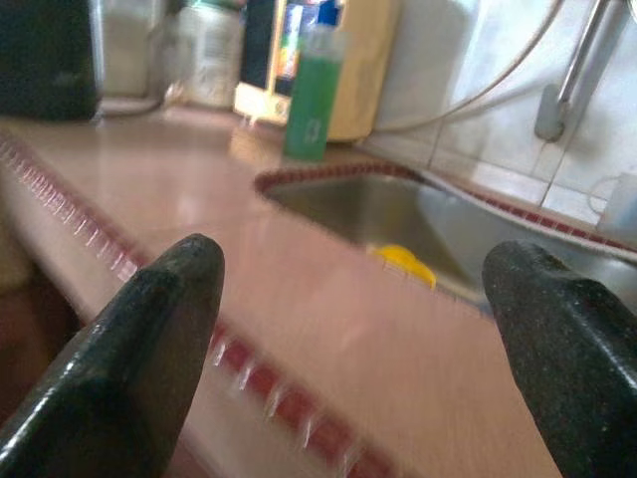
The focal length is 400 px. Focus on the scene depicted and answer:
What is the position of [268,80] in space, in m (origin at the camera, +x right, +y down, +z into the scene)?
(-0.085, -0.257, 0.669)

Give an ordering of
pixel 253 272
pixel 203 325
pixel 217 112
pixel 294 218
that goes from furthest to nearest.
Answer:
pixel 217 112 → pixel 294 218 → pixel 253 272 → pixel 203 325

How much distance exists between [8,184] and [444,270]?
1.846ft

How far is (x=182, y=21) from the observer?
770mm

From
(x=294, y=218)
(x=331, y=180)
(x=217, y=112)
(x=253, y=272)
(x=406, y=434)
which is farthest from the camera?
(x=217, y=112)

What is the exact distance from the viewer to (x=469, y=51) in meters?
0.63

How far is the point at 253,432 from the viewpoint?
0.584ft

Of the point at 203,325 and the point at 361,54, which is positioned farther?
the point at 361,54

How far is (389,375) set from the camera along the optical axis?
0.20 meters

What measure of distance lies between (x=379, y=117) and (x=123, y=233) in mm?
574

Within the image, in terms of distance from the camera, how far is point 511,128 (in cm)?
61.3

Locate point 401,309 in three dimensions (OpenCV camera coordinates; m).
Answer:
(0.052, 0.048, 0.255)

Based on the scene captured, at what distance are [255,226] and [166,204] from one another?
7.9 cm

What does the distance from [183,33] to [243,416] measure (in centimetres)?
78.9

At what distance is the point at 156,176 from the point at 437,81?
494 millimetres

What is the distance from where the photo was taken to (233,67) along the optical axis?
0.79 m

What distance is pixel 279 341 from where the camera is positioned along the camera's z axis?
20.6 centimetres

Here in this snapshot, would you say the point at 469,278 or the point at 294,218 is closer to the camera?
the point at 294,218

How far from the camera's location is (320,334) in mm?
218

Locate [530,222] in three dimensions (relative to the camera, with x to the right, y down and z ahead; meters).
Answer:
(0.281, -0.015, 0.536)

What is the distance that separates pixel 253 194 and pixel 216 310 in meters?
0.31

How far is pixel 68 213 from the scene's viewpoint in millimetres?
304

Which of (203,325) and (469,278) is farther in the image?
(469,278)
